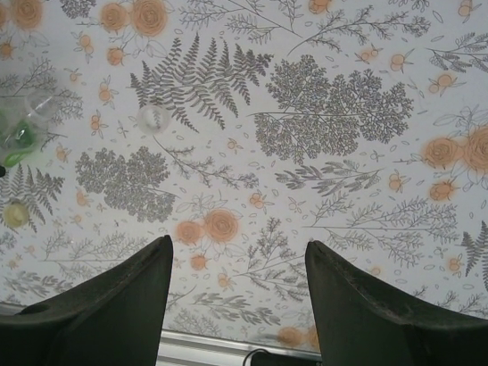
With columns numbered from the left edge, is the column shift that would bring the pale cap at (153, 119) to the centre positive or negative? Positive.
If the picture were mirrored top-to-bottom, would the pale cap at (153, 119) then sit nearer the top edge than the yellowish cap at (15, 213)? No.
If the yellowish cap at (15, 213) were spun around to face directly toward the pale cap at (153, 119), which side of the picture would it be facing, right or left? Right.
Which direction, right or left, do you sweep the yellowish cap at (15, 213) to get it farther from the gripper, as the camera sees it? Left.
